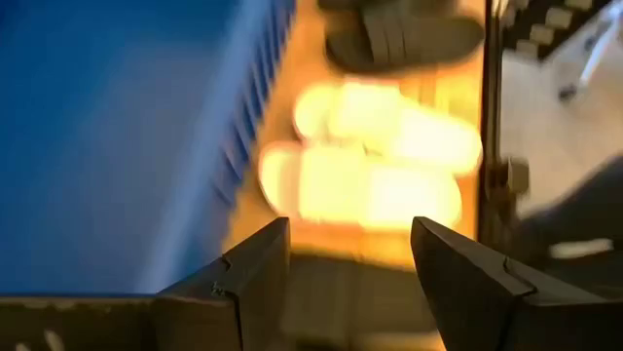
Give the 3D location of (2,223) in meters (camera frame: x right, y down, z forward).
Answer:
(-0.342, 0.049, 0.342)

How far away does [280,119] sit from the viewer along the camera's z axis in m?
0.435

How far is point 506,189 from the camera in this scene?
38.0 cm

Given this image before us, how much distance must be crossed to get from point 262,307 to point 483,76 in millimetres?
525

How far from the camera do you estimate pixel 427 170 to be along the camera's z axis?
400mm

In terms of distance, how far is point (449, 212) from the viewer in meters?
0.385

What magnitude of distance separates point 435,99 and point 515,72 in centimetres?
141.6

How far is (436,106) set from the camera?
457mm

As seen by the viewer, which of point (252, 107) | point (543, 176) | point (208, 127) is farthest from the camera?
point (543, 176)

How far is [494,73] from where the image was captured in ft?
1.567

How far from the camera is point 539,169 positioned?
1397mm

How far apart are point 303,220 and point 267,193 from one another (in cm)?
5.3

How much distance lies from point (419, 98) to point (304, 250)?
273 millimetres

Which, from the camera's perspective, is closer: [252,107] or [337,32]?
[252,107]

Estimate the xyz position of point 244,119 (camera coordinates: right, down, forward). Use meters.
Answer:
(-0.072, -0.062, 0.328)

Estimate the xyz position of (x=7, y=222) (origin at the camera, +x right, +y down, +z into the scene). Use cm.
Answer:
(-33.7, 4.8, 34.2)

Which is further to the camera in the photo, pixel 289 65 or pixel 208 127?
pixel 289 65

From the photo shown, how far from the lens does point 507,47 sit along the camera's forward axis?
70.8 centimetres

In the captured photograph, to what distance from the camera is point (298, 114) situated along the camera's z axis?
40.4 centimetres

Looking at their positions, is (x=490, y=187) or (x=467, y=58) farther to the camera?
(x=467, y=58)

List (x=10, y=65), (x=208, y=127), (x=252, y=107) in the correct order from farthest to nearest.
1. (x=10, y=65)
2. (x=252, y=107)
3. (x=208, y=127)

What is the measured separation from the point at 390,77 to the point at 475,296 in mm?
442

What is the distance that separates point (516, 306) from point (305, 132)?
356 millimetres
